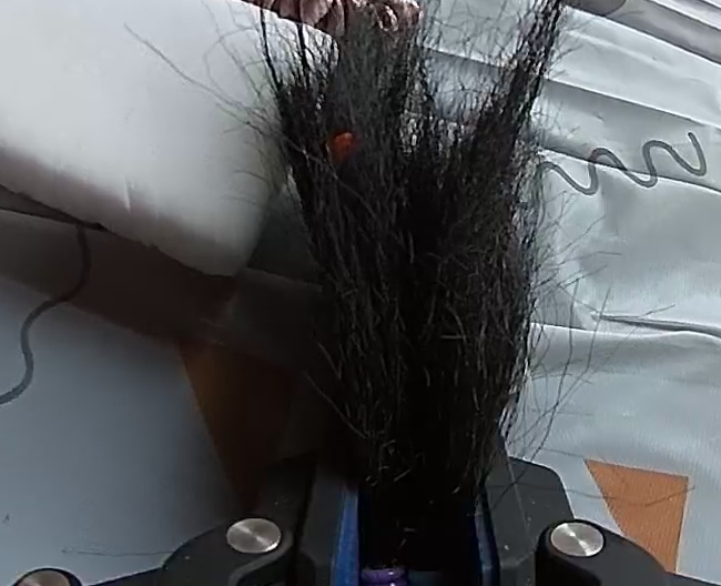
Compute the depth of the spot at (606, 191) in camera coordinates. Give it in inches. 6.2
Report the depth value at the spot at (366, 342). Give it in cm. 9.4
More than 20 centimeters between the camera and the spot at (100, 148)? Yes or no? No.
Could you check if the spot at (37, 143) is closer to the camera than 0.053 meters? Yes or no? No.
